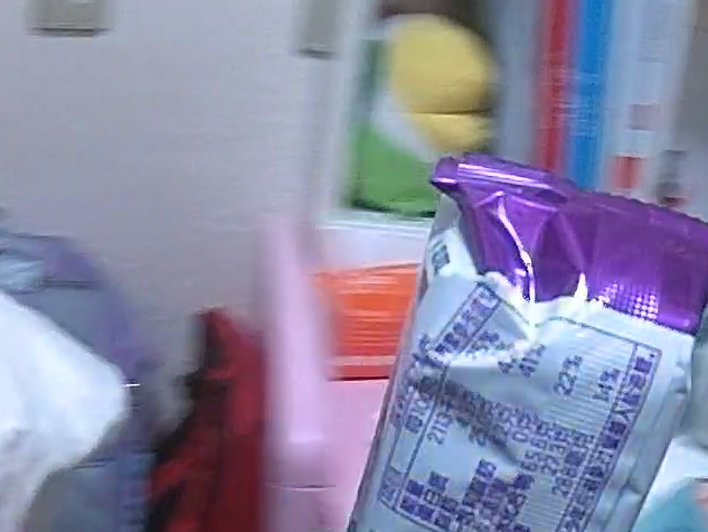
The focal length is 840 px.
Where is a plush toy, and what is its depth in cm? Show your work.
Location: (428, 89)
Endpoints: (363, 106), (493, 126)
Size in pixels = sqrt((493 - 363)^2 + (126 - 106)^2) = 132 px
Physical size: about 11.5 cm
Distance from the camera = focal length * physical size / size in pixels = 840 * 11.5 / 132 = 73.2 cm
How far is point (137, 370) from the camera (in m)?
0.790
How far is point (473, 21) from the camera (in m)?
0.712
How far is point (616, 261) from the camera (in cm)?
10.6
